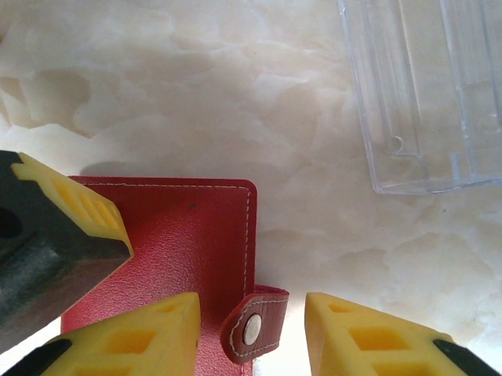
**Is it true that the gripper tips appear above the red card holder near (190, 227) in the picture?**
nope

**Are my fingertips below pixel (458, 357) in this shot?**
nope

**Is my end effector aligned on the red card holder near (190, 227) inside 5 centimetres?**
yep

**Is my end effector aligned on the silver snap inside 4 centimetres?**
yep

